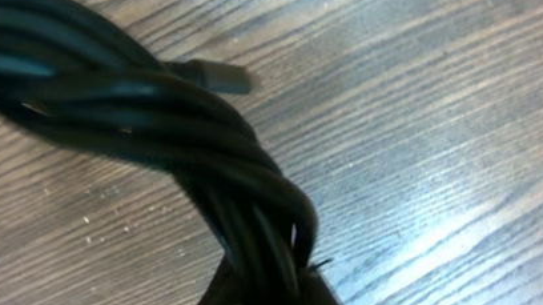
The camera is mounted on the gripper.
| the spot at pixel (337, 268) z-depth | 21.6 centimeters |
| the spot at pixel (260, 124) z-depth | 19.6 centimeters |
| the spot at pixel (397, 180) z-depth | 20.2 centimeters |
